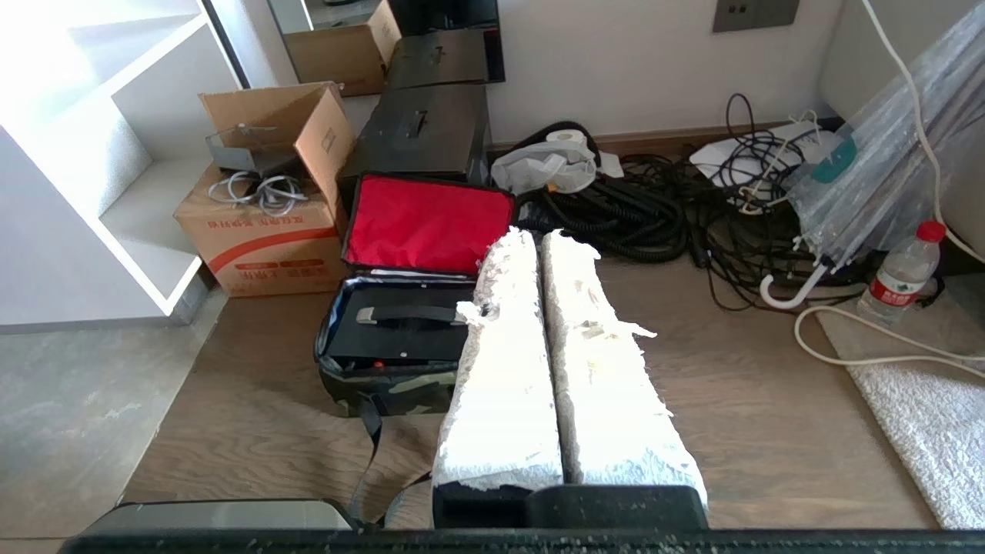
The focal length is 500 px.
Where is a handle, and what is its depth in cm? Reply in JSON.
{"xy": [378, 314], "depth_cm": 81.3}
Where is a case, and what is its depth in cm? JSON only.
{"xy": [425, 221], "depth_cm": 89.2}
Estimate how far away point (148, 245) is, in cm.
106.4
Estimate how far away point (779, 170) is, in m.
1.08
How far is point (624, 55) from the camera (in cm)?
115.4
